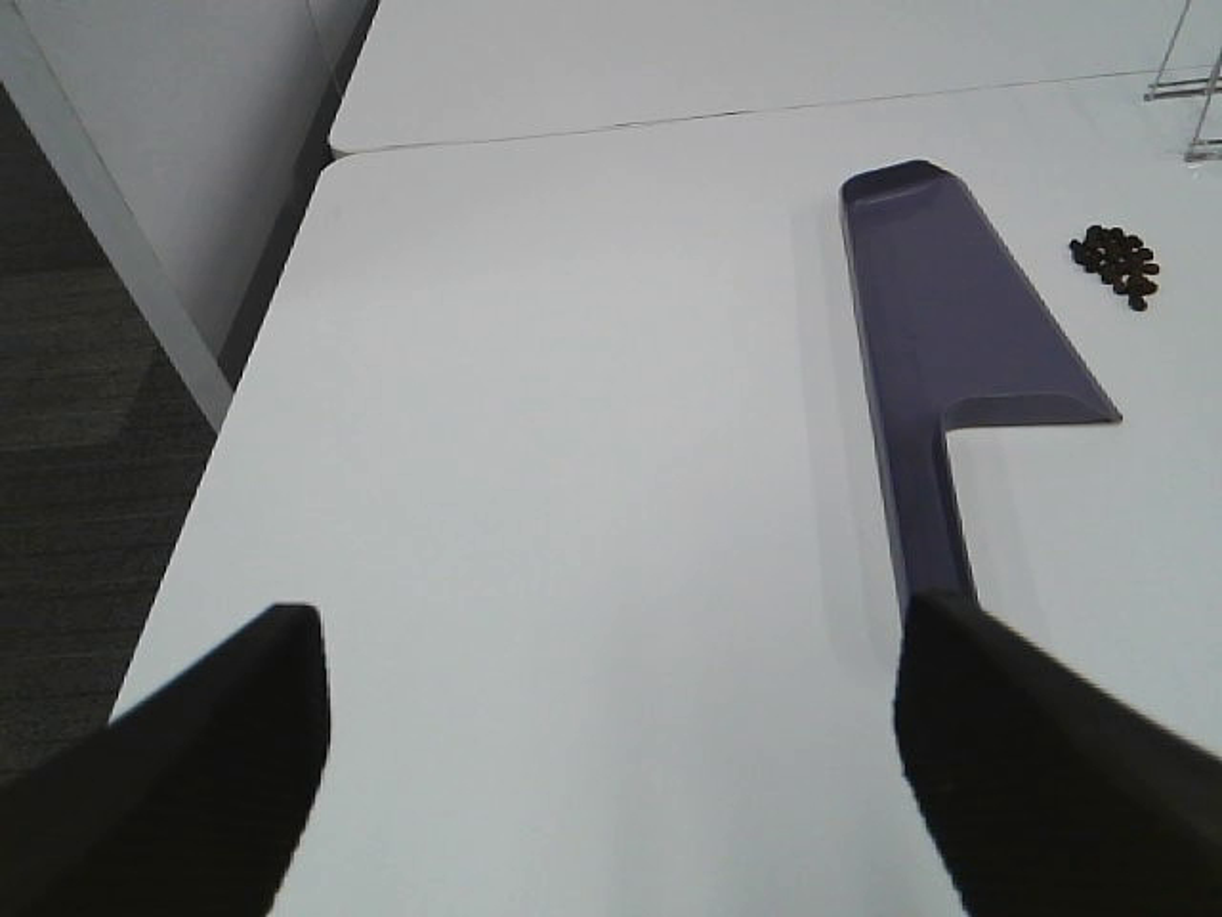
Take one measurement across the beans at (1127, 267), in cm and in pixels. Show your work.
Physical size ≈ 5.5 cm
Endpoints: (1084, 231), (1156, 291)
Apparent size = √((1156 - 1084)² + (291 - 231)²) = 94 px
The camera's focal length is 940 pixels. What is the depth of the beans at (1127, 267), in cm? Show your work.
Distance = focal length · physical size / apparent size = 940 · 5.5 / 94 = 55.0 cm
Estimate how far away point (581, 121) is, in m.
0.698
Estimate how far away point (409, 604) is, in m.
0.425
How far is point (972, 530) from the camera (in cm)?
42.0
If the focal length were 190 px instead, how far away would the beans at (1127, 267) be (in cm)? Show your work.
Distance = focal length · physical size / apparent size = 190 · 5.5 / 94 = 11.1 cm
